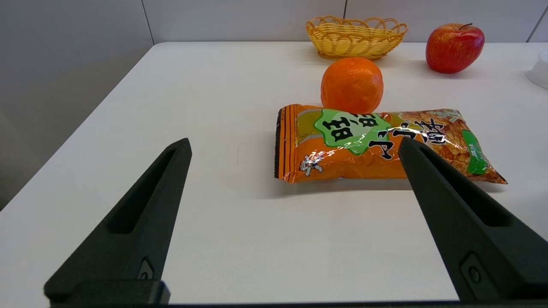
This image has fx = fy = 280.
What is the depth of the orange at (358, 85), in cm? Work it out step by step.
Real span ≈ 7.2 cm
Opposite edges: (320, 85), (383, 85)
Span in the image = 383 − 320 = 63 px
Distance from the camera = focal length × real span ÷ span in the image = 280 × 7.2 ÷ 63 = 32.0 cm
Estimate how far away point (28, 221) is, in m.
0.241
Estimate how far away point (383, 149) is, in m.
0.253
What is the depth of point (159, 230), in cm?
8.4
